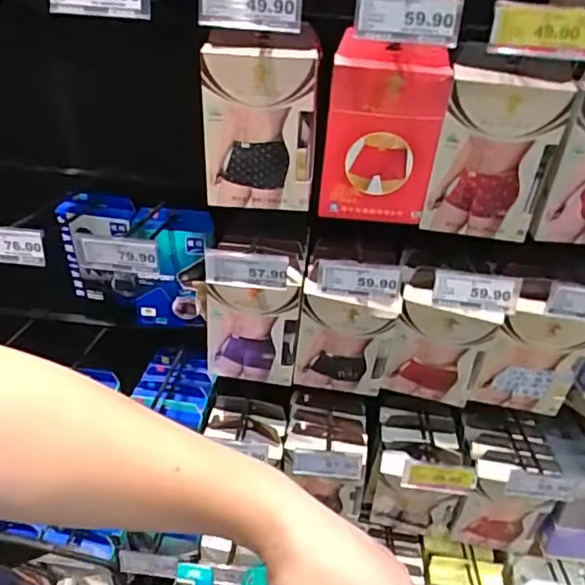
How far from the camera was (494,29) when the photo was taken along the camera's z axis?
0.531 meters

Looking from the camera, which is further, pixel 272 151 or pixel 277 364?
pixel 277 364

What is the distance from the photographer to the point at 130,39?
716mm

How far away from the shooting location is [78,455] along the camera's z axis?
31.1 cm

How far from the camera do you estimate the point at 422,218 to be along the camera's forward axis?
69.9 centimetres

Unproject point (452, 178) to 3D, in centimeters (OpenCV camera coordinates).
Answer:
(19.1, -13.6, 66.4)

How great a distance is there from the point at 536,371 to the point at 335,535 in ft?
1.780

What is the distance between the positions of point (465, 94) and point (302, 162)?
199 millimetres

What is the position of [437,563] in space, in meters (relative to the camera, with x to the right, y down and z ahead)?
(0.258, 0.483, 0.995)

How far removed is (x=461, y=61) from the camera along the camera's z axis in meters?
0.608

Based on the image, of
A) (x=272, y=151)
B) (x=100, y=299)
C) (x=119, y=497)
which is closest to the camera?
(x=119, y=497)

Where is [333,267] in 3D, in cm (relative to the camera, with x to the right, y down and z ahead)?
(4.8, -2.9, 65.6)

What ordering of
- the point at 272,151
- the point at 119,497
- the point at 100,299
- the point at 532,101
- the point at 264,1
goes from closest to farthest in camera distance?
the point at 119,497, the point at 264,1, the point at 532,101, the point at 272,151, the point at 100,299

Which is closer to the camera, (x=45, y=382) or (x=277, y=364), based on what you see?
(x=45, y=382)

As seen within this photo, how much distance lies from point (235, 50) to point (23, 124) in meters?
0.445

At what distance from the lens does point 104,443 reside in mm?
316

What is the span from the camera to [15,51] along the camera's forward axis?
76.0cm

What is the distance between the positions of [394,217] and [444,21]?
243 mm

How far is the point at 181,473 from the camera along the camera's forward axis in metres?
0.324

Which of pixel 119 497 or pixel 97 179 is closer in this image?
pixel 119 497

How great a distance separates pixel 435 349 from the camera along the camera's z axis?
765 millimetres

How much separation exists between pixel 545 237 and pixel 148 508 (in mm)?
588

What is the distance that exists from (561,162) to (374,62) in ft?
0.804
